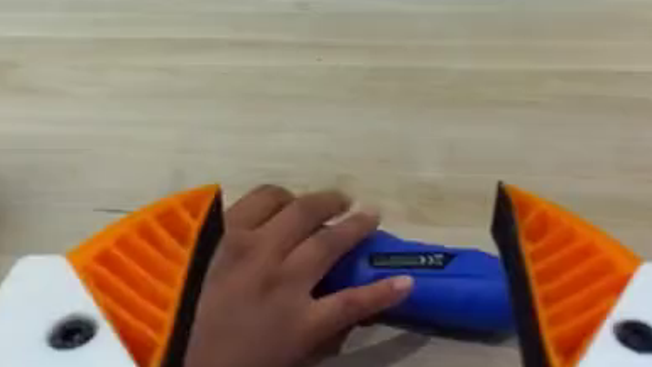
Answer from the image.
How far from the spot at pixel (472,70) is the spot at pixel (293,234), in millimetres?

approx 274mm

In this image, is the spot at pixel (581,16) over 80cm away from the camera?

No

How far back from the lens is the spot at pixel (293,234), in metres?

About 0.369m.

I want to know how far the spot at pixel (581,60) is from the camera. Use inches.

It's roughly 21.4in from the lens.

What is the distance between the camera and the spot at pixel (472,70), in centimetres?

55.4cm.

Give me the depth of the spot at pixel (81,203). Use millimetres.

Depth: 534mm.

